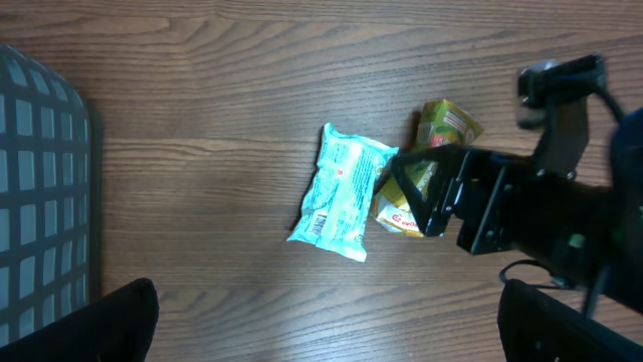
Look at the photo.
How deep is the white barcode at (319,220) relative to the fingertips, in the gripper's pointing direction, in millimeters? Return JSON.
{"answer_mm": 208}
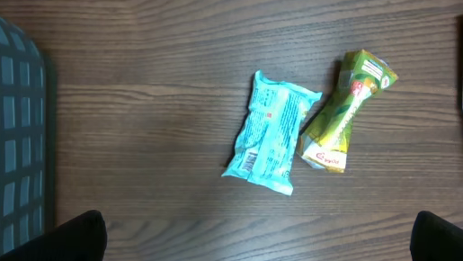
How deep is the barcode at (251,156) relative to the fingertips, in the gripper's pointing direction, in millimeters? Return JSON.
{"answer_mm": 209}
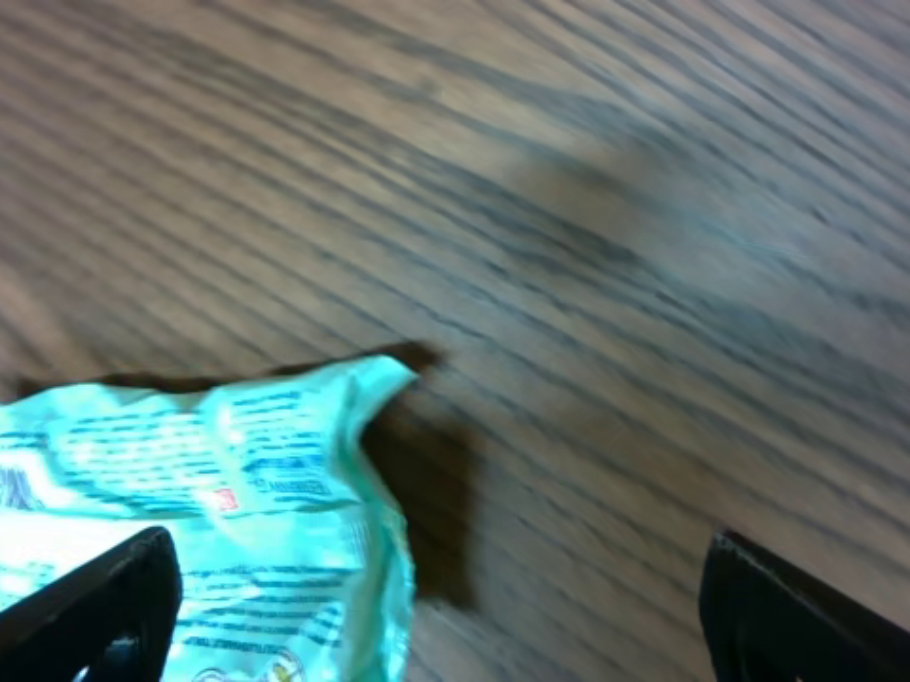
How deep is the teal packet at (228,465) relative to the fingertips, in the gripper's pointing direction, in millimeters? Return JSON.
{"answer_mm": 35}
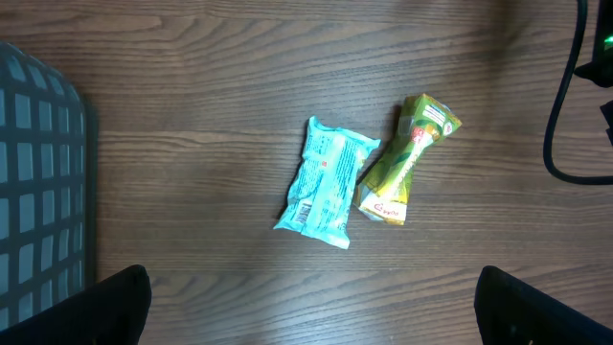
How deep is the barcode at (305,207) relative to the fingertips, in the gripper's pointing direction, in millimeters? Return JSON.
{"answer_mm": 209}
